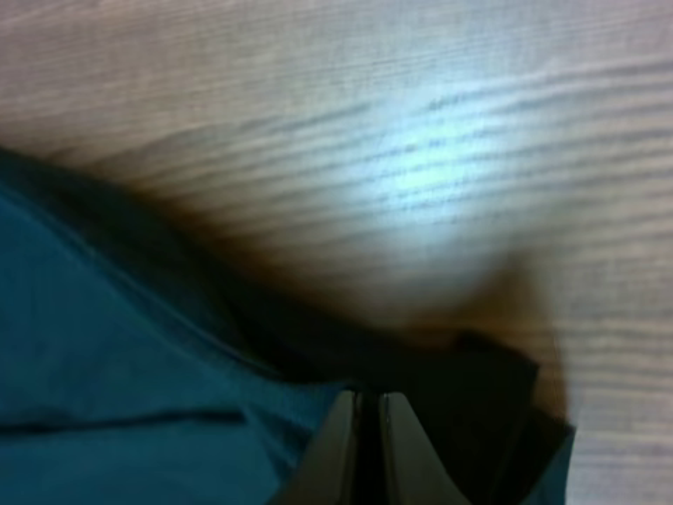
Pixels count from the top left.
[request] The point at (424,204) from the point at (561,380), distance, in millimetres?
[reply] About 117 millimetres.
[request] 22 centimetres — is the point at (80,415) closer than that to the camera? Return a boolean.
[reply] False
